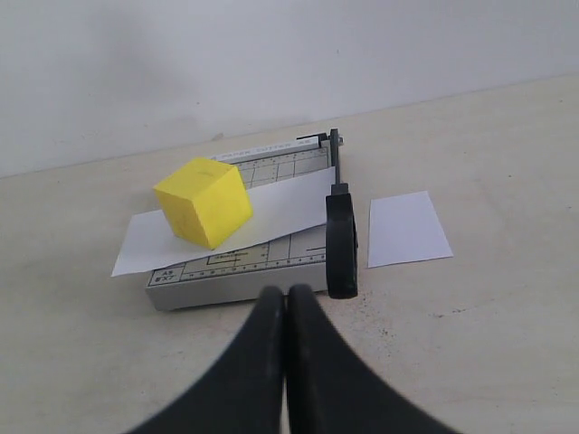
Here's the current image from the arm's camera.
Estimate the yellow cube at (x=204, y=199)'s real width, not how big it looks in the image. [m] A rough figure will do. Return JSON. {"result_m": 0.08}
